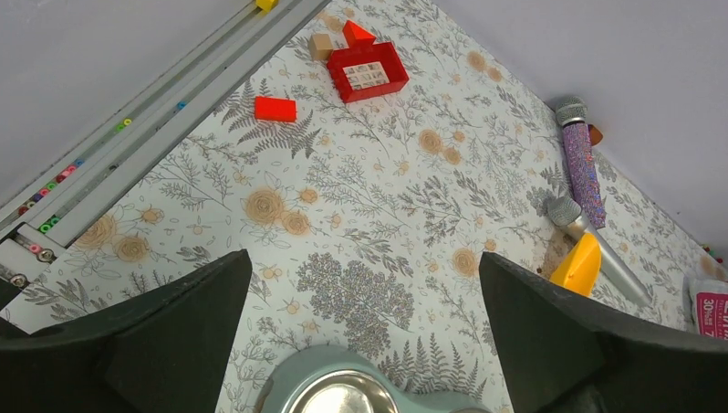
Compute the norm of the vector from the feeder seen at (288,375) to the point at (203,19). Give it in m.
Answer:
Around 0.445 m.
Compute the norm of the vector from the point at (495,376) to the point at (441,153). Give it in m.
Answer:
Around 0.318 m.
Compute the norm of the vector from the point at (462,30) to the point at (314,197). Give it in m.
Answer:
Around 0.426 m.
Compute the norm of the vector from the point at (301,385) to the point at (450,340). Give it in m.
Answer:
Around 0.213 m.
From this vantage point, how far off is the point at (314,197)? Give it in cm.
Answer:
Around 48.8 cm.
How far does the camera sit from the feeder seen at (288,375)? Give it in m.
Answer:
Around 0.390 m.
